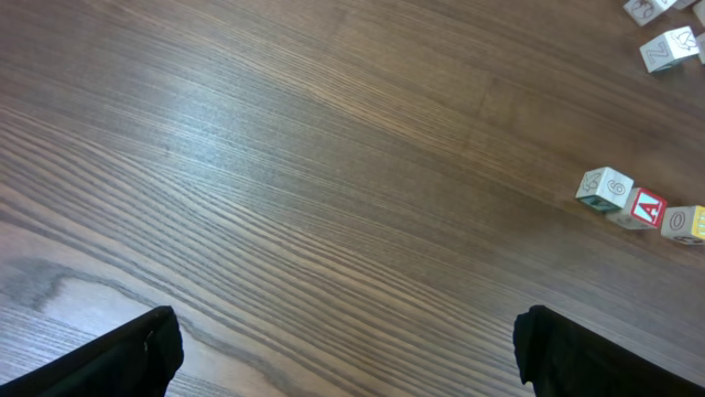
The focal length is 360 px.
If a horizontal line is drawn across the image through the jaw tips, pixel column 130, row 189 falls above it.
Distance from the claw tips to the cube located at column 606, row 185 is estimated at 33.4cm.
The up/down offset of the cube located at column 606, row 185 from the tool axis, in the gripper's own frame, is 6.1cm down.
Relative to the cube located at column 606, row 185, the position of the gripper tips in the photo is lower.
